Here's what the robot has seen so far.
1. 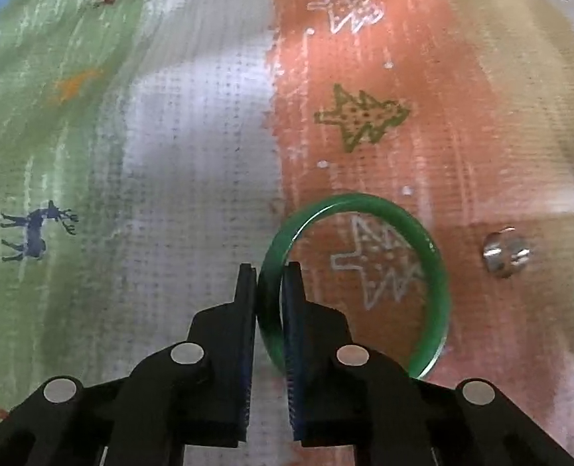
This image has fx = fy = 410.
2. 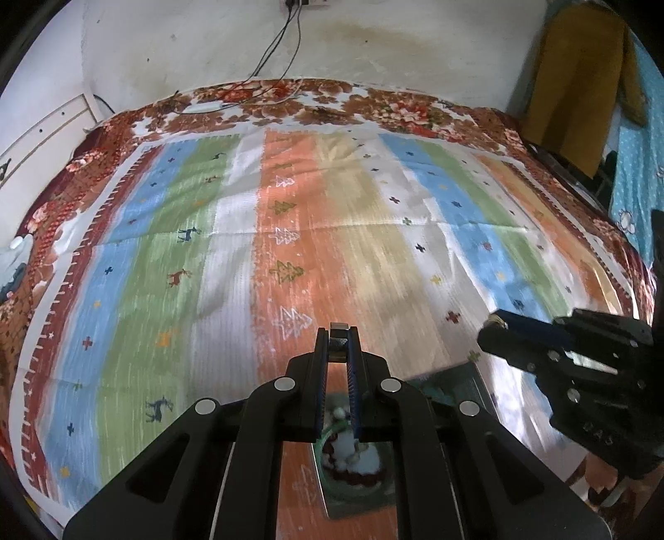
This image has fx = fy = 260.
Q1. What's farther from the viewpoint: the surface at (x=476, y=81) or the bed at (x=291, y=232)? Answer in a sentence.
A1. In this photo, of the surface at (x=476, y=81) and the bed at (x=291, y=232), the more distant one is the surface at (x=476, y=81).

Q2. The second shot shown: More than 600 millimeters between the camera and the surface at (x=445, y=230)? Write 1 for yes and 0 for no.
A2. 0

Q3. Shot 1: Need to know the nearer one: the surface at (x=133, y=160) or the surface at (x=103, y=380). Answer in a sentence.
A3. Looking at the surface at (x=133, y=160) and the surface at (x=103, y=380), what sits nearer the lens is the surface at (x=103, y=380).

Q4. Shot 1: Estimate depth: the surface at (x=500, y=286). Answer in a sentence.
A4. The z-distance from the camera to the surface at (x=500, y=286) is 150 millimeters.

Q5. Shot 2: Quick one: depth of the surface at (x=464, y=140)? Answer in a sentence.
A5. In camera coordinates, the surface at (x=464, y=140) has a depth of 778 millimeters.

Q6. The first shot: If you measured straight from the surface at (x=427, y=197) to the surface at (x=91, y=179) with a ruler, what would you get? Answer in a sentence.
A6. The real-world distance between the surface at (x=427, y=197) and the surface at (x=91, y=179) is approximately 141 millimeters.

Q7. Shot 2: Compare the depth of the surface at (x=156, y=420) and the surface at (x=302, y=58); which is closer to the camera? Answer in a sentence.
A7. Of the surface at (x=156, y=420) and the surface at (x=302, y=58), nearest the camera position is the surface at (x=156, y=420).

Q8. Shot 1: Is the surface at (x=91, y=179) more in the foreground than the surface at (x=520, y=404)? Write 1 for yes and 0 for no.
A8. 0

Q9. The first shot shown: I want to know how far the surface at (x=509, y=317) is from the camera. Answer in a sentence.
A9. Seen from the camera, the surface at (x=509, y=317) lies at a depth of 145 millimeters.

